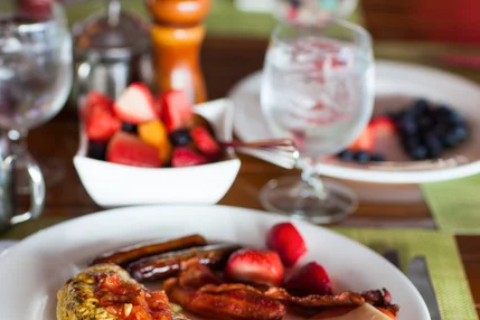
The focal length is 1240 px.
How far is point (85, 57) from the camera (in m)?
1.114
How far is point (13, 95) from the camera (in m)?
1.022
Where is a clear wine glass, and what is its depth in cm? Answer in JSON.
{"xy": [317, 111], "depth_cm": 97.5}
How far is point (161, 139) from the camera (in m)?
0.981
